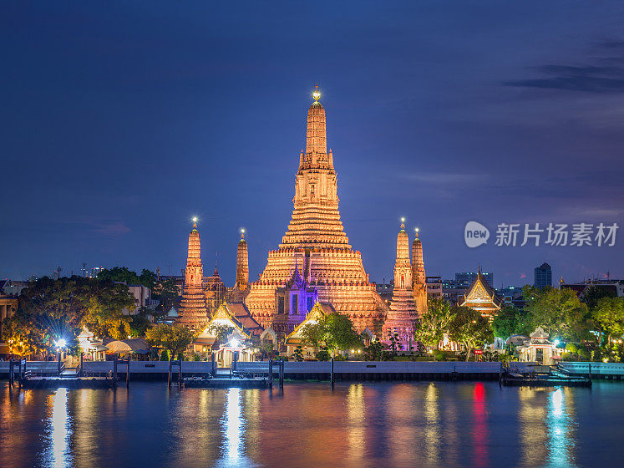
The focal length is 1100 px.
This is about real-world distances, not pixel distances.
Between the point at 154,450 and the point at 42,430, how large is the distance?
10786mm

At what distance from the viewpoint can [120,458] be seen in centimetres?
6610

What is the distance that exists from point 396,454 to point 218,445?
1151 centimetres

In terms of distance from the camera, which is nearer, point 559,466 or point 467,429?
point 559,466

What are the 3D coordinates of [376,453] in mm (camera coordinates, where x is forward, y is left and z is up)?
(68424, -3995, -13622)

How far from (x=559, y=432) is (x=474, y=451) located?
1045 cm

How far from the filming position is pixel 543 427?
79380mm

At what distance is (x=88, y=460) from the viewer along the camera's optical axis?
65.1m

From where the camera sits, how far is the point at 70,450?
67.9 metres

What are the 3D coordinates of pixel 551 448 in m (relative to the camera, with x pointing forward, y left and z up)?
(70.82, -15.42, -13.79)

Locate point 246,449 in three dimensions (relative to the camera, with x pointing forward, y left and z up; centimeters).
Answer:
(6926, 415, -1352)

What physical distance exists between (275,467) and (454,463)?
10.8 m

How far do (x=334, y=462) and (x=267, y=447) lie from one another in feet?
20.6

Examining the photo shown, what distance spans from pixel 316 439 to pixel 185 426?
33.8 feet

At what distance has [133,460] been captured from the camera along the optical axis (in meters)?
65.7

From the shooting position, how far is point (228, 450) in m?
69.0

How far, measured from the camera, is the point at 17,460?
6506 cm

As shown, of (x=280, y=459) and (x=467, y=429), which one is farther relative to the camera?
(x=467, y=429)

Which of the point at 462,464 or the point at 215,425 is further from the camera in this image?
the point at 215,425

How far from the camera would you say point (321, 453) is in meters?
68.1

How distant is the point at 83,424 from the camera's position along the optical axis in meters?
78.1
